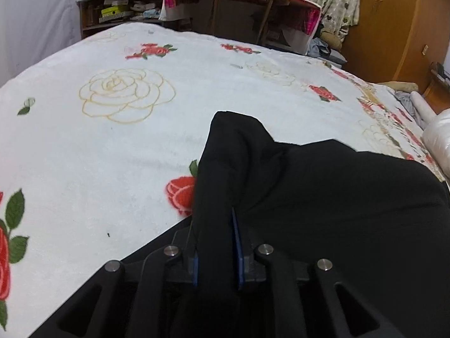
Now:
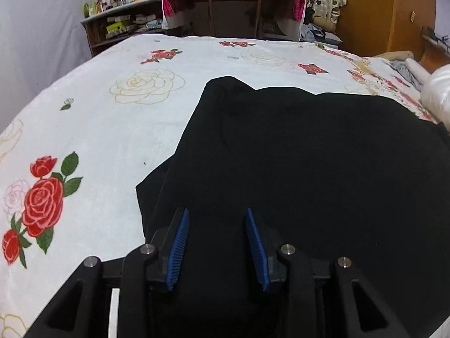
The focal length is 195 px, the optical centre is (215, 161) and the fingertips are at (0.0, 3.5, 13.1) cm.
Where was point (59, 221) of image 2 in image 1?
[9, 295]
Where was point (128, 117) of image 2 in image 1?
[95, 142]
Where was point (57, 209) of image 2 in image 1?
[5, 277]
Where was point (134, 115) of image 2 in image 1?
[102, 140]
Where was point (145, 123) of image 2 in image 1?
[115, 157]
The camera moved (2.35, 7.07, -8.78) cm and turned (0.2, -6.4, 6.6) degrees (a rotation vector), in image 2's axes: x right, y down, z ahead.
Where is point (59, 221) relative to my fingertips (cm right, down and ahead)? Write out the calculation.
In image 1: (9, 295)
Lens distortion: too large to triangulate
Depth by eye ≈ 16.7 cm
Right of the camera ≈ -18.6 cm
Down from the camera ≈ 7.0 cm
Offset = (right, down, depth) - fingertips = (-18.6, 7.0, 16.7) - (0.0, 3.5, 13.1) = (-18.6, 3.5, 3.6) cm
Would closing now pinch that exact spot? no
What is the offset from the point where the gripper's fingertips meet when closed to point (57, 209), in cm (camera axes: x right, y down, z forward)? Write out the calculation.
In image 1: (5, 277)
Lens distortion: too large to triangulate
Depth by eye ≈ 17.6 cm
Right of the camera ≈ -19.6 cm
Down from the camera ≈ 5.9 cm
Offset = (right, down, depth) - fingertips = (-19.6, 5.9, 17.6) - (0.0, 3.5, 13.1) = (-19.6, 2.4, 4.5) cm
Would closing now pinch that exact spot? no
